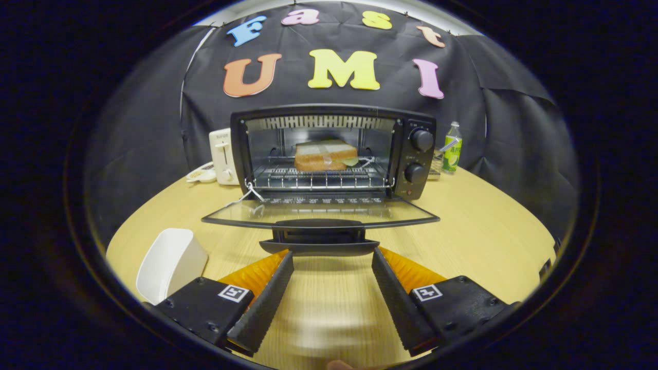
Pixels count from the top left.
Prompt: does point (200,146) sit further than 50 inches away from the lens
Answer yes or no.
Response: no

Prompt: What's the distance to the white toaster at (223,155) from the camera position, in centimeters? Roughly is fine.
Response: 31 centimeters

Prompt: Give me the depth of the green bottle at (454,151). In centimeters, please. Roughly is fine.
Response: 43 centimeters

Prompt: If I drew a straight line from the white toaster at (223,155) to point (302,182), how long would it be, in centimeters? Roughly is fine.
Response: 22 centimeters

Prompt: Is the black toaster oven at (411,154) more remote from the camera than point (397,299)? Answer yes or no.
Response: yes

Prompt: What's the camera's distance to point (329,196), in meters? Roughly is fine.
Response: 0.28 meters

